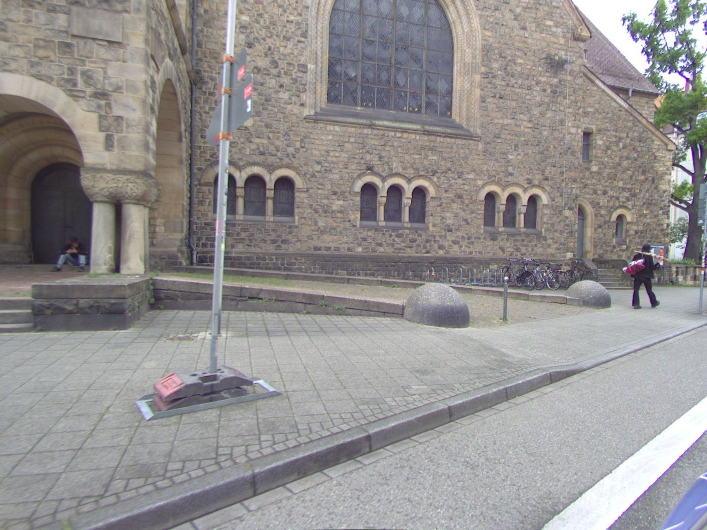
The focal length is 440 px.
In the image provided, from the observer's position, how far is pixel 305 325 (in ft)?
24.3

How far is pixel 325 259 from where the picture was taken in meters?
16.1

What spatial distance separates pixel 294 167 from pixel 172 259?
208 inches

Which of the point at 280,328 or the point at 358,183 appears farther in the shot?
the point at 358,183

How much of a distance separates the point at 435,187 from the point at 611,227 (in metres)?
9.83

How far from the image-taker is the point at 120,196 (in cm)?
804

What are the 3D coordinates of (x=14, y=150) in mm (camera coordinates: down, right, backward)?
(-3094, -9484, -12431)

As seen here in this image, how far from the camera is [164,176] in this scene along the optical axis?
13158 mm

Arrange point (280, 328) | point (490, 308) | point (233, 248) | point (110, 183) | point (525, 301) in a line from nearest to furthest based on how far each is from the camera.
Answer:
point (280, 328), point (110, 183), point (490, 308), point (525, 301), point (233, 248)

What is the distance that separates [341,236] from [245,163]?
424 centimetres

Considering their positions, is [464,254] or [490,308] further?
[464,254]

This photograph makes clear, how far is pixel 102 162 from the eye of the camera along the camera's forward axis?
7907 millimetres

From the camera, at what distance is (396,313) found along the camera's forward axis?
28.4 ft

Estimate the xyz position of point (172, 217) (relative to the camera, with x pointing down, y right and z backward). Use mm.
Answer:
(-1362, -5410, -13257)

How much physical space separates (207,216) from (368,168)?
607 centimetres

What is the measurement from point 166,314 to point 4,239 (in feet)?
26.6

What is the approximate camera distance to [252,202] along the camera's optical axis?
625 inches

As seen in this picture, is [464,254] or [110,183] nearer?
[110,183]

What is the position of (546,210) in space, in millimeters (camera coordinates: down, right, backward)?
(-2238, 8256, -18573)

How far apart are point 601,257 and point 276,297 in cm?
1793

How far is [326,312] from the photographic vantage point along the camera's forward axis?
8.68 meters

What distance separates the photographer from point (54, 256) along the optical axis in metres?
13.4

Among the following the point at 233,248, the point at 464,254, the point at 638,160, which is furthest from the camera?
the point at 638,160
